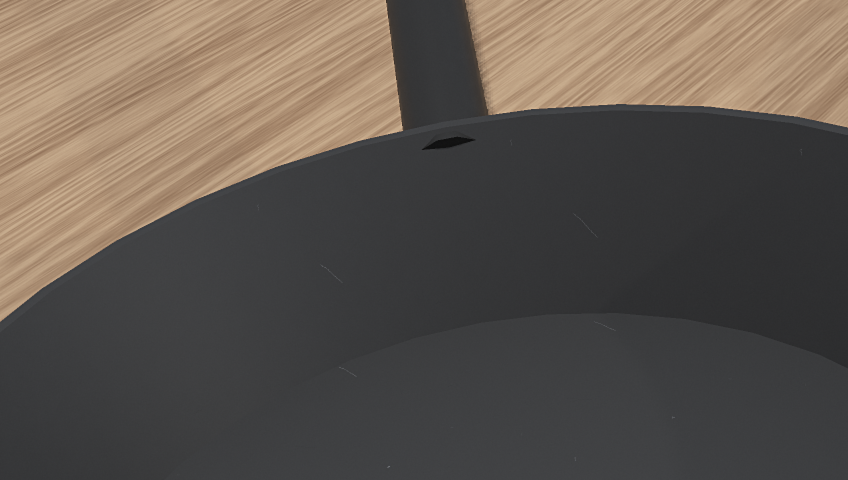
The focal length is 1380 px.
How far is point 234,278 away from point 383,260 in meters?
0.036

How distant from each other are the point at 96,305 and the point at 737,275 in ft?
0.469

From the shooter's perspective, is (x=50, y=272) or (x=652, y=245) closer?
(x=652, y=245)

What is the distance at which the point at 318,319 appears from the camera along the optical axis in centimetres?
32.6

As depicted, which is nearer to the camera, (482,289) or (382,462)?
(382,462)

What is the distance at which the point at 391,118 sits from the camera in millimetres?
437

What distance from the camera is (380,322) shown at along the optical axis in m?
0.329

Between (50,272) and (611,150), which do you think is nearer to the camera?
(611,150)

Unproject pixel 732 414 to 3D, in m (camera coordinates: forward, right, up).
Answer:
(0.289, 0.064, -0.036)

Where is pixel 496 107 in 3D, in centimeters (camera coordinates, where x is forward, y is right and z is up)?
(43.1, 2.3, 4.1)

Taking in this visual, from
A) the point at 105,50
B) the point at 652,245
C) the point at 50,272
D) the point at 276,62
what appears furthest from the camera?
the point at 105,50

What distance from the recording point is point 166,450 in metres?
0.305

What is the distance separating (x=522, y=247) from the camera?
0.329 metres

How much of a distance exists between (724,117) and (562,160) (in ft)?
0.128

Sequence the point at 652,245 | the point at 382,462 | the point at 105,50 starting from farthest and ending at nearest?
the point at 105,50
the point at 652,245
the point at 382,462

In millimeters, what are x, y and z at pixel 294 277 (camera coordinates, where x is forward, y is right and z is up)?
(325, -30, -9)

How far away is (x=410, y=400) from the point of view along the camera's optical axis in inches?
12.25

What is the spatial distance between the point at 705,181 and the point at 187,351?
0.124 m

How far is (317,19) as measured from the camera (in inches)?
20.27

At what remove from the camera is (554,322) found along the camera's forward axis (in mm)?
326

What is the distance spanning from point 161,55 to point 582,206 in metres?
0.237

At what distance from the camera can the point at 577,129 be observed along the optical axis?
12.79 inches
